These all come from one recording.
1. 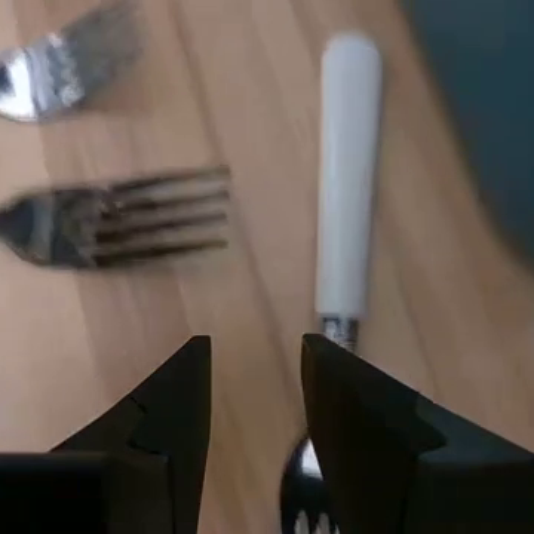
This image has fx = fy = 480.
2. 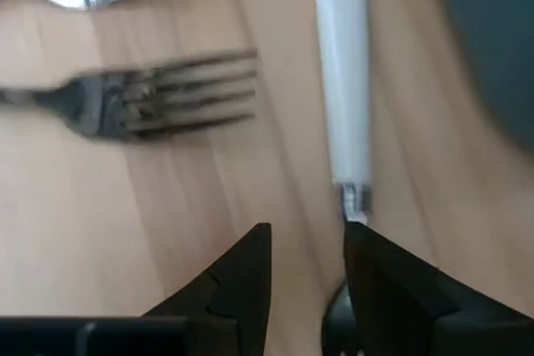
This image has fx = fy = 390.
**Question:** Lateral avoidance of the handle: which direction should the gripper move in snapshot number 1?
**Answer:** left

